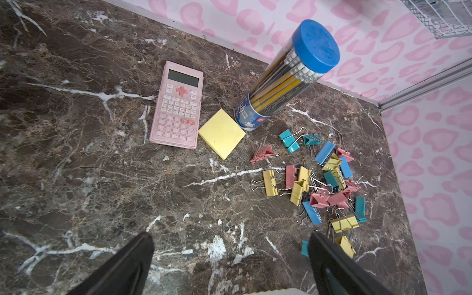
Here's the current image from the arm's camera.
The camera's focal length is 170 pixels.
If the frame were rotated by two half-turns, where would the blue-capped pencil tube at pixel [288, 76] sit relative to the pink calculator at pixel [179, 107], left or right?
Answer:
Right.
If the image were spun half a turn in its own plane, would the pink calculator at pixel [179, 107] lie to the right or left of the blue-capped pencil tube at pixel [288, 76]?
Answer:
Right.
